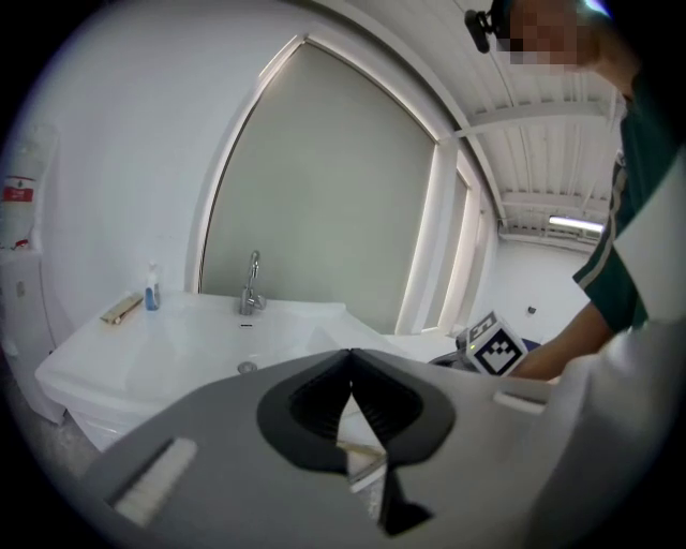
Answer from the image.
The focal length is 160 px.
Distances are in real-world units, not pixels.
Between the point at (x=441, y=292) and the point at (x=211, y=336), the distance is 216.1 cm.
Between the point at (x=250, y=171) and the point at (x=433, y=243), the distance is 140.7 cm.
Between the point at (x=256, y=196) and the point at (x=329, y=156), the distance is 46.4 cm.
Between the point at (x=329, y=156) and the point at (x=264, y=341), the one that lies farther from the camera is the point at (x=329, y=156).
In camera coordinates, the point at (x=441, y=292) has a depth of 183.3 cm.
